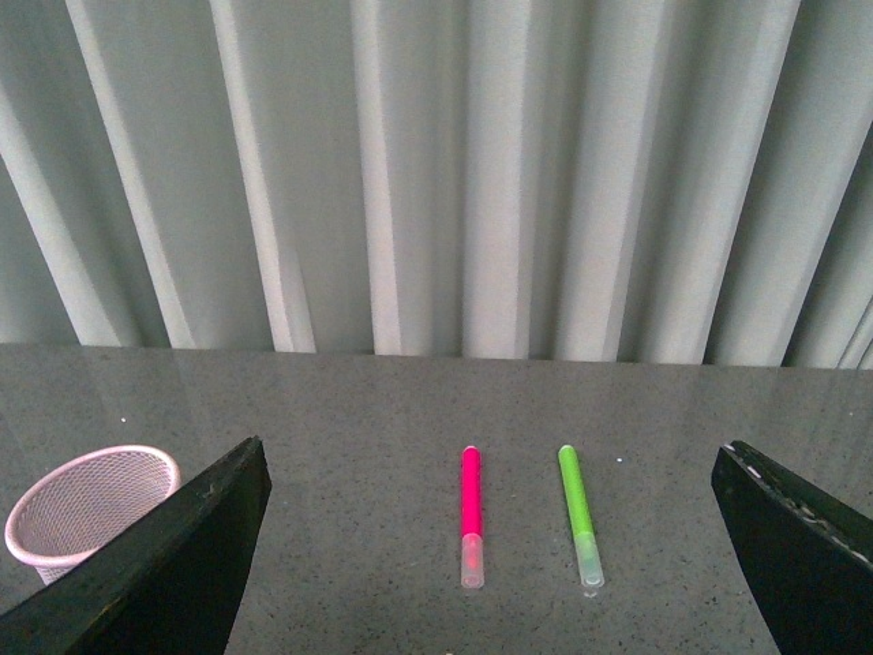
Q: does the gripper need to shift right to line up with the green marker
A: Yes.
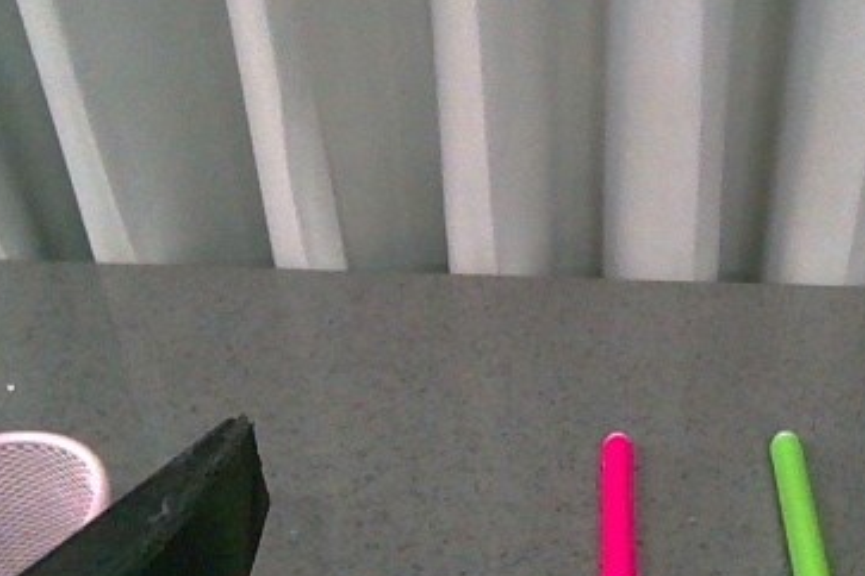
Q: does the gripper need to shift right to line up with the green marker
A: Yes.
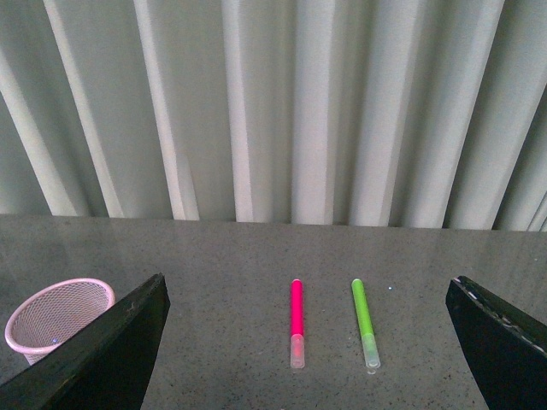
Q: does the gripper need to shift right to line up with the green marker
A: Yes.
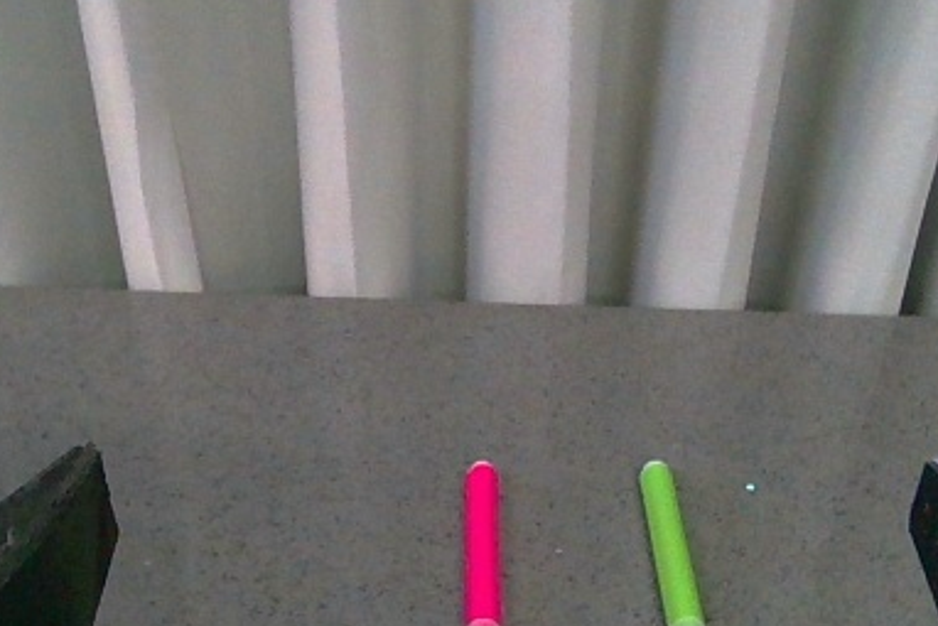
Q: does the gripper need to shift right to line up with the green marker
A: Yes.
